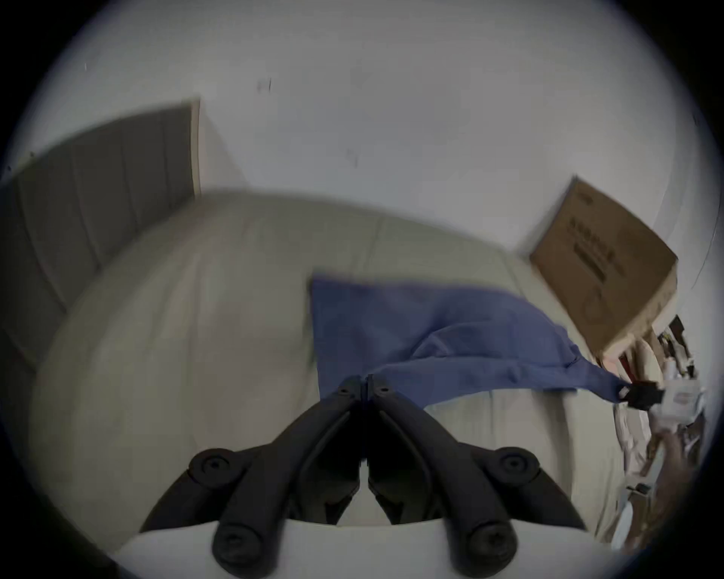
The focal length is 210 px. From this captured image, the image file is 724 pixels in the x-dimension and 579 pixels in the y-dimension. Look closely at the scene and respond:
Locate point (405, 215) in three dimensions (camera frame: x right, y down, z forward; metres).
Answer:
(0.153, -0.267, 0.721)

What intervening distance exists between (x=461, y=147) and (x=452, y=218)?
0.276m

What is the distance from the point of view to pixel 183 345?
21.9cm

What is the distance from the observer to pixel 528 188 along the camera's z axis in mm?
633

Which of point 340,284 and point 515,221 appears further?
point 515,221

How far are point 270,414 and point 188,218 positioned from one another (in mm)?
578

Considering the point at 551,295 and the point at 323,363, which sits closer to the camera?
the point at 323,363

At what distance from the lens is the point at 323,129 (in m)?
0.550

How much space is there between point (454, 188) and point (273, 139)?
655 mm

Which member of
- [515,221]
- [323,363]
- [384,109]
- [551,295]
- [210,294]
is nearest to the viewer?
[323,363]

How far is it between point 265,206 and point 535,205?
3.438 feet

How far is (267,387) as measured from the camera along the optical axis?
21.8cm

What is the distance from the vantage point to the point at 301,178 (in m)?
0.666

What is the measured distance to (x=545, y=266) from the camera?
29.64 inches

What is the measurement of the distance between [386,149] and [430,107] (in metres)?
0.205

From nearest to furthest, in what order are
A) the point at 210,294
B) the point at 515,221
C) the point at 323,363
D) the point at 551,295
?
the point at 323,363
the point at 210,294
the point at 551,295
the point at 515,221

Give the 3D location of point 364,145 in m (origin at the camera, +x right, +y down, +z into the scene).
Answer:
(0.007, -0.467, 0.588)

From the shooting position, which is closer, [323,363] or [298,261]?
[323,363]

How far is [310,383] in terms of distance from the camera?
0.235 m

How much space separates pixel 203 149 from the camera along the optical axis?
0.539 metres

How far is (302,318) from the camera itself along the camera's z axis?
30.4cm

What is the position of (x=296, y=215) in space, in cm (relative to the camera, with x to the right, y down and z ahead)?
(-18.0, -20.7, 54.8)

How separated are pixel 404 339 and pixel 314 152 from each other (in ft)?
2.112
